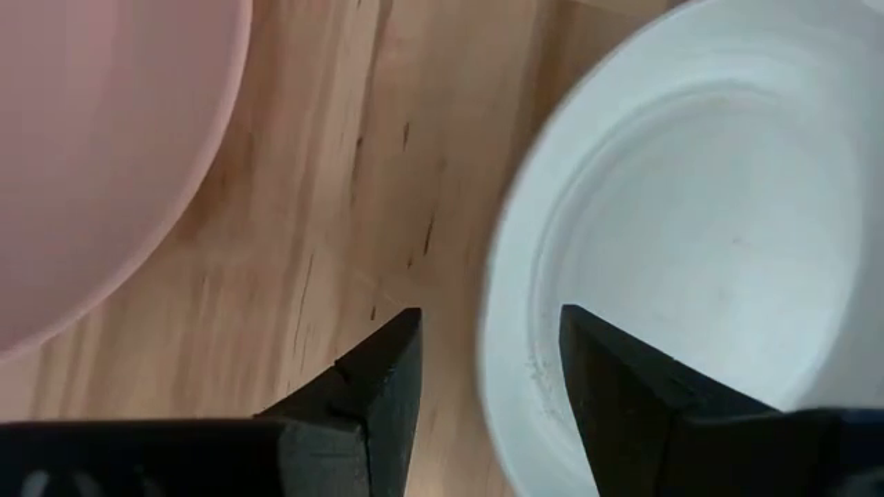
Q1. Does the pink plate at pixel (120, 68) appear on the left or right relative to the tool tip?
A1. left

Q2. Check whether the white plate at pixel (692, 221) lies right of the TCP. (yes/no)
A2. yes

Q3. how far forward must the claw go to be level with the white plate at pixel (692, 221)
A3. around 4.4 cm

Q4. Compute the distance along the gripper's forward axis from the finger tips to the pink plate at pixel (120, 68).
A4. around 1.4 cm

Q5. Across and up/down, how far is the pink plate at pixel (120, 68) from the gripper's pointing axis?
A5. 8.6 cm to the left and 5.9 cm up

